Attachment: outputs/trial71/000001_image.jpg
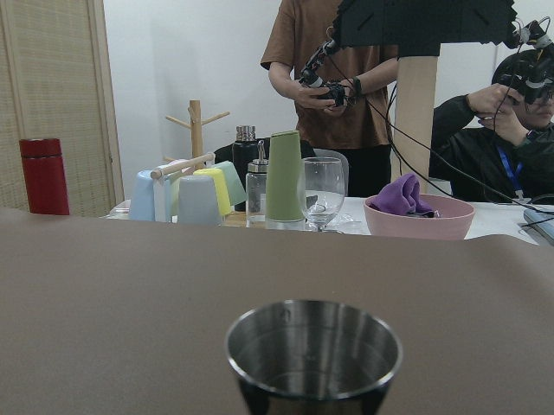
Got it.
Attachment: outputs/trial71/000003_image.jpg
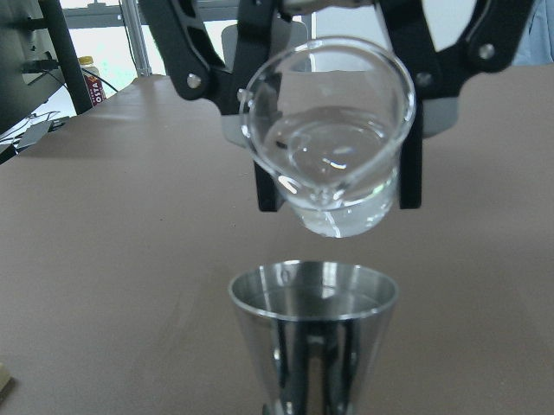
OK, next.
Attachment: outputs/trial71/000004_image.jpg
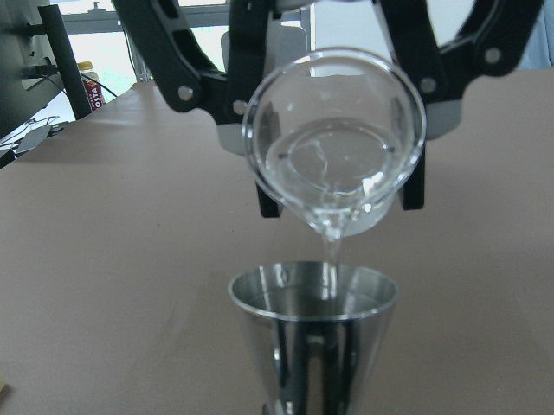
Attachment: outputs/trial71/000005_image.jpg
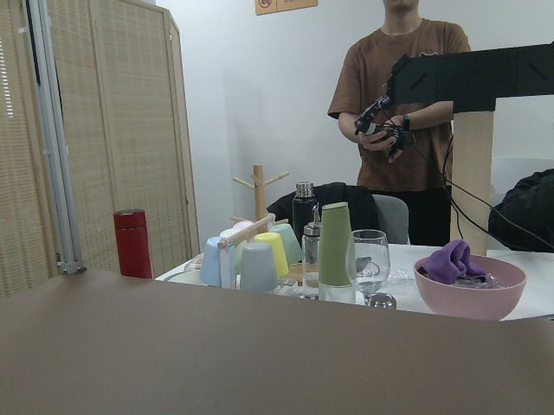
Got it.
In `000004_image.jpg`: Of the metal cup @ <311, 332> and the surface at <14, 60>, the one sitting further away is the surface at <14, 60>.
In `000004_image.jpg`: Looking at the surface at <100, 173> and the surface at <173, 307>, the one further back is the surface at <100, 173>.
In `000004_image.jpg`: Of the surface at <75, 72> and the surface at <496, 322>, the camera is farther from the surface at <75, 72>.
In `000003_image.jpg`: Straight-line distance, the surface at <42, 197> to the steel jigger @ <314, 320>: 55.2 centimetres.
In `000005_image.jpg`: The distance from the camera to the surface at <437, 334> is 52.8 centimetres.
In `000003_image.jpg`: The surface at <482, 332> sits 32.3 centimetres from the camera.
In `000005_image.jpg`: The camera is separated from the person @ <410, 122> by 144.5 centimetres.
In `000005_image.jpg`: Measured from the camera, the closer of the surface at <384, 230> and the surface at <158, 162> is the surface at <384, 230>.
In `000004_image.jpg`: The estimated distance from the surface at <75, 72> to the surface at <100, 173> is 40.8 centimetres.
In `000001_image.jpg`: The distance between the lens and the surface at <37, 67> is 146.7 centimetres.
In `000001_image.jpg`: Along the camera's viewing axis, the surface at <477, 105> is 120.5 centimetres out.
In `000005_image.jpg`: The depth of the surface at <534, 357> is 46.4 centimetres.
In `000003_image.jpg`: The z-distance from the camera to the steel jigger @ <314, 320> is 14.4 centimetres.
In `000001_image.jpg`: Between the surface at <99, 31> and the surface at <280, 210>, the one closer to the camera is the surface at <280, 210>.
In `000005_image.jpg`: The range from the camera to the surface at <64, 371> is 48.6 centimetres.
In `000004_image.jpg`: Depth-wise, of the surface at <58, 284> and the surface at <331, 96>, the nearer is the surface at <331, 96>.
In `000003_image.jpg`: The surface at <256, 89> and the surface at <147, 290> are 30.9 centimetres apart.
